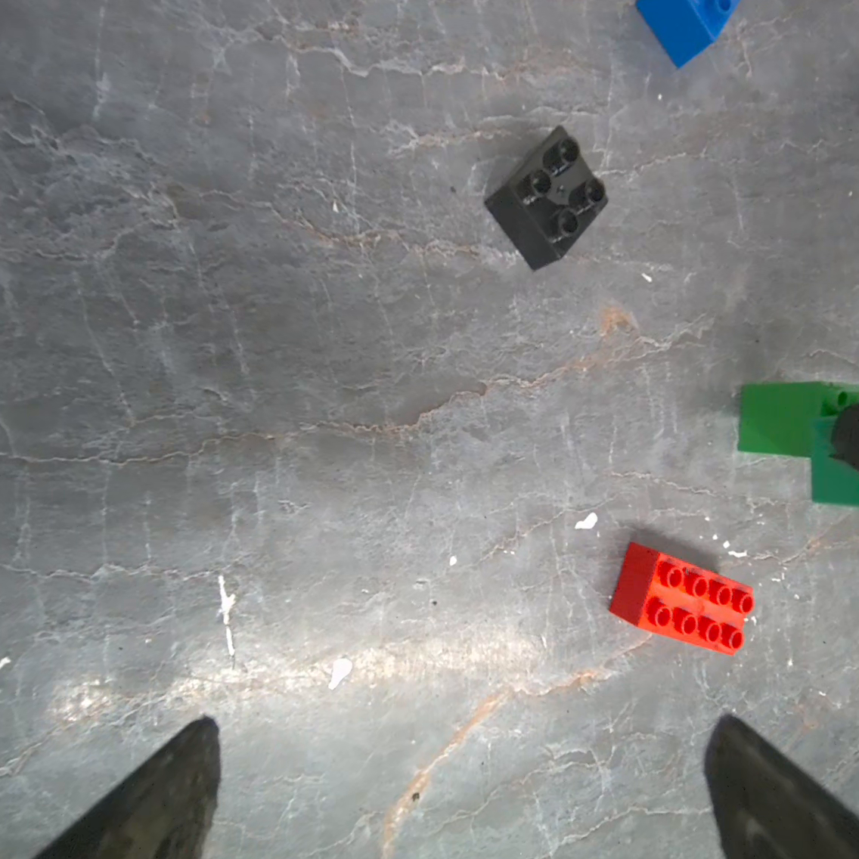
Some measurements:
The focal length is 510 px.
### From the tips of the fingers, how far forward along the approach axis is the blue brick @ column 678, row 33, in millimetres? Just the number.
199

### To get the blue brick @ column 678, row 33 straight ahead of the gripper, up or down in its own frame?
up

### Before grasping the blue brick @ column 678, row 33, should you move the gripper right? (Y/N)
Y

